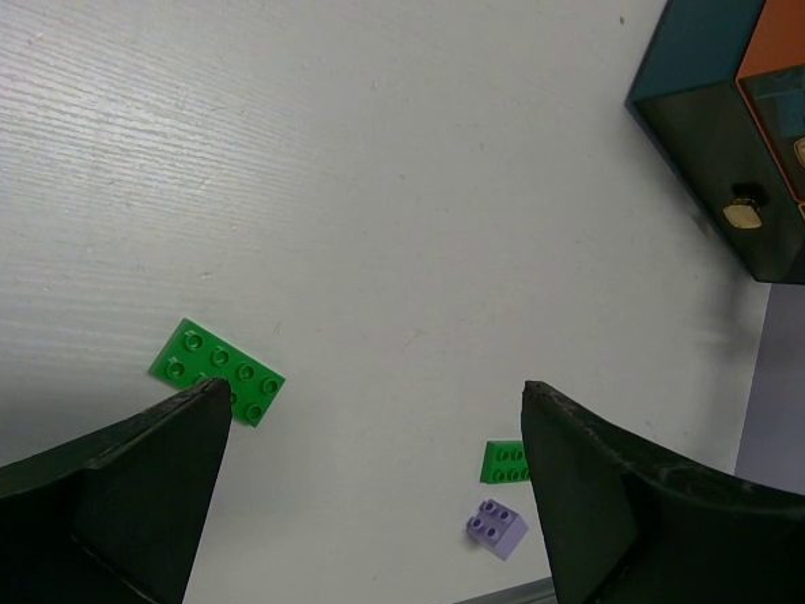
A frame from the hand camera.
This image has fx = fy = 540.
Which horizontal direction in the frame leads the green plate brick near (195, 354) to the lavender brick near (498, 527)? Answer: Right.
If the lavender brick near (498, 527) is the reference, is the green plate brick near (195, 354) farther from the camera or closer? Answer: Closer.
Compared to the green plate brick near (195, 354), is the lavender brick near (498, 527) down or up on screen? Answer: Down.
